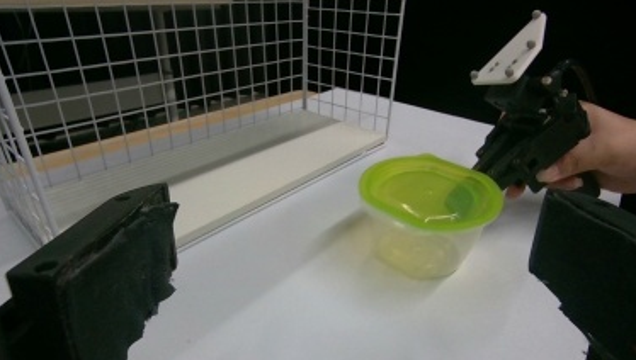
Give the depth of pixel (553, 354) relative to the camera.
About 22.6 centimetres from the camera.
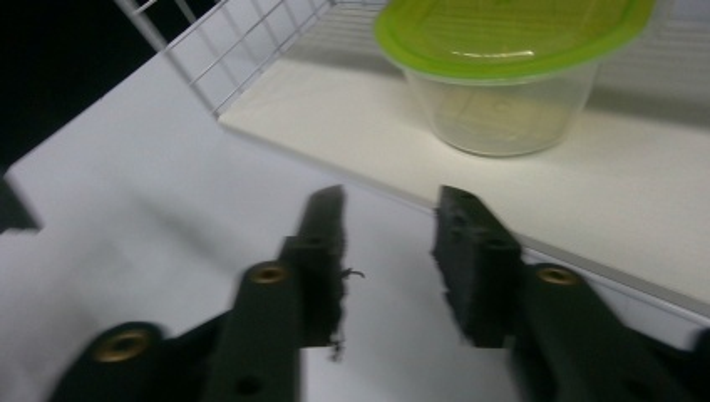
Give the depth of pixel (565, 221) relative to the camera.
About 14.9 centimetres from the camera.
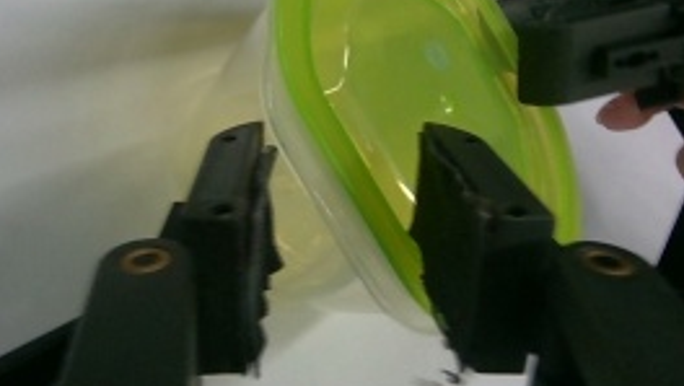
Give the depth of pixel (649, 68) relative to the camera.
About 16.5 centimetres from the camera.
